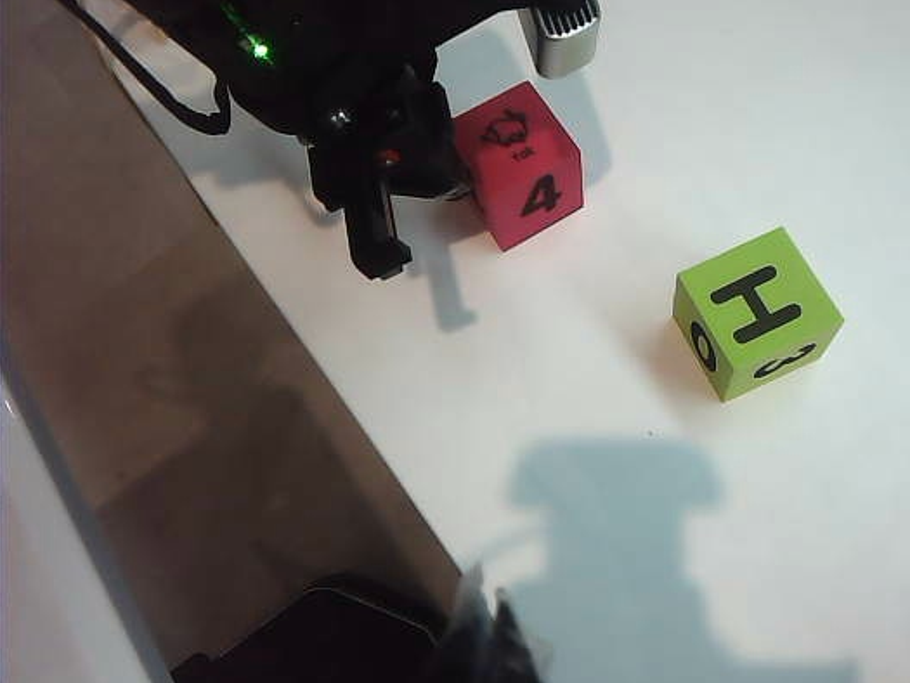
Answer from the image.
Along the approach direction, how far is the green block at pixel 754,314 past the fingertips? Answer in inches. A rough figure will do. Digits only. 9
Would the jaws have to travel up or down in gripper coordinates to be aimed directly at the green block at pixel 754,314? down
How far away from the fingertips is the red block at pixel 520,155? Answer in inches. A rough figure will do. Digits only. 12
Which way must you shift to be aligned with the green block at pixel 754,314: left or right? right
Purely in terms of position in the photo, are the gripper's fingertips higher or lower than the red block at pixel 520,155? lower
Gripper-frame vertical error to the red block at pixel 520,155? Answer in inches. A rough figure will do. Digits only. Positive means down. 2
